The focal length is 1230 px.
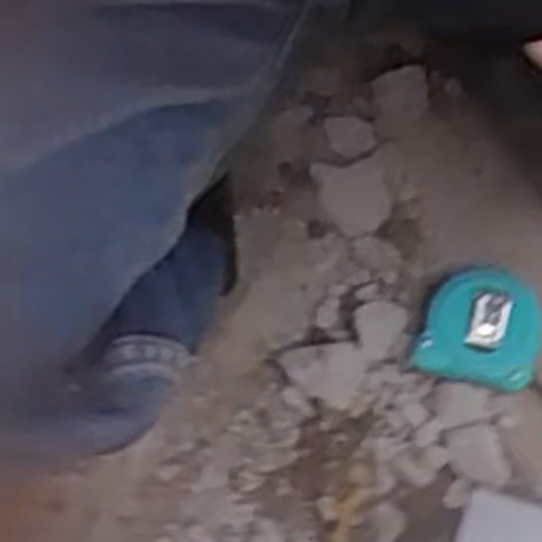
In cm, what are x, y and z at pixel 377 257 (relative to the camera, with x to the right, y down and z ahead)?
(6.2, -0.8, 72.0)

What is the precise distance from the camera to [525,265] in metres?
0.71

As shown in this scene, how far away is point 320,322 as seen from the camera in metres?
0.72

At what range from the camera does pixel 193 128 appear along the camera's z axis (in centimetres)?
41.8

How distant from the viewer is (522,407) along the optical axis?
67.8cm

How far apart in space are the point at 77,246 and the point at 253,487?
0.37 metres

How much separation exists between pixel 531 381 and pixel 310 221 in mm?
162

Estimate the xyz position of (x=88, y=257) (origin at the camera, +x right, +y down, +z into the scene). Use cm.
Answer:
(-5.0, -0.3, 34.8)

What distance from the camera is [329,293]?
0.72 meters

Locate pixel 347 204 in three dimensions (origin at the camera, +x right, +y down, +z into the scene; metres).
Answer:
(0.045, -0.039, 0.732)

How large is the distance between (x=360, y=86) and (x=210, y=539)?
27.8 centimetres

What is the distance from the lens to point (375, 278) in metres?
0.71

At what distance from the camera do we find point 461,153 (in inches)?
28.50

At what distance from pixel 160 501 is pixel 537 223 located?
270 millimetres

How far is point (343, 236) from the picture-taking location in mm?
728

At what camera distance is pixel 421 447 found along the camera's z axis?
669 mm
